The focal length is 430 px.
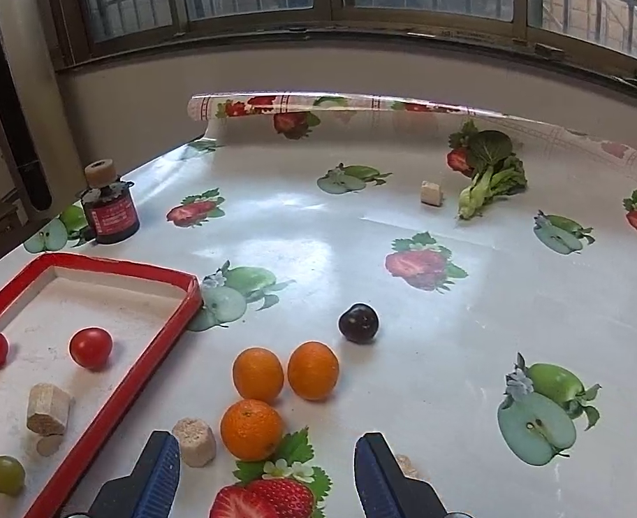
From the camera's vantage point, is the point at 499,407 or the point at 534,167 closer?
the point at 499,407

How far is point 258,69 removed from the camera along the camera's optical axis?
1.416 m

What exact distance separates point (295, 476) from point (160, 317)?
0.597ft

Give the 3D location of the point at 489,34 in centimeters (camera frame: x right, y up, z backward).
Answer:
(54.1, 71.1, -113.6)

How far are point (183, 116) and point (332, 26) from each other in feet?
2.416

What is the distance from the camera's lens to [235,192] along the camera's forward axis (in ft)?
1.717

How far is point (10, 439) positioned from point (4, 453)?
0.013m

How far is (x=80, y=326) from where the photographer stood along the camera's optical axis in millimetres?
331

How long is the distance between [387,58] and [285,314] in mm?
1134

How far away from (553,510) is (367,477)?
7.05 inches

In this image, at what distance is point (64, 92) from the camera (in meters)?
1.842

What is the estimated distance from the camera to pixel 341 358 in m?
0.298

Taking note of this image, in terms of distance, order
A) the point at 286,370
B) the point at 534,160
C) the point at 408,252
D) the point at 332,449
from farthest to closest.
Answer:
the point at 534,160 → the point at 408,252 → the point at 286,370 → the point at 332,449

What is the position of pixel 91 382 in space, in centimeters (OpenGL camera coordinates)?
(-16.8, -8.8, -27.9)

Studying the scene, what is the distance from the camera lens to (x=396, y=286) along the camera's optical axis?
36.1 centimetres

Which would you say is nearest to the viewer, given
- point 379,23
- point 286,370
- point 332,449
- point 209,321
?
point 332,449

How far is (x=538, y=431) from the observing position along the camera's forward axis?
239 mm

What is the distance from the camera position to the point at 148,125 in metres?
1.762

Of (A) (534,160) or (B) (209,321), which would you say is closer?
(B) (209,321)

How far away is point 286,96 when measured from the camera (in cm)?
56.7

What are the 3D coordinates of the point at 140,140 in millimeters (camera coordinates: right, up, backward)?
(-798, 574, -1828)

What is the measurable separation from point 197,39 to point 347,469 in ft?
5.275

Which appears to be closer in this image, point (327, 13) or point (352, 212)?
point (352, 212)
